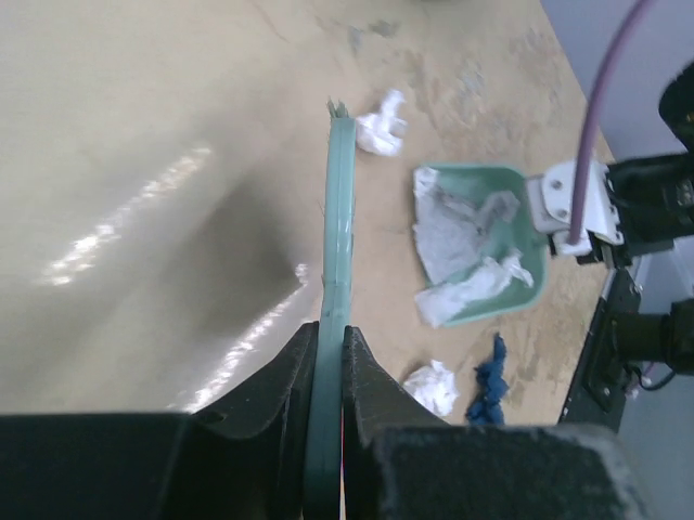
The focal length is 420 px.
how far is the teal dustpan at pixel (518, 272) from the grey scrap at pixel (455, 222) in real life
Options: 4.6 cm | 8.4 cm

8.4 cm

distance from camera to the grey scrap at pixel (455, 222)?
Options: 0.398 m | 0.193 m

0.398 m

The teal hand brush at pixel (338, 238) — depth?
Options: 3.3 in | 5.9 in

5.9 in

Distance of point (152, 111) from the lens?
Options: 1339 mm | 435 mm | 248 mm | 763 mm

248 mm

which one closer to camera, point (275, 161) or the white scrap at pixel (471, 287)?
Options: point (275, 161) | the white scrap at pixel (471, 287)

point (275, 161)

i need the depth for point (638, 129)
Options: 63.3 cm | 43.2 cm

63.3 cm

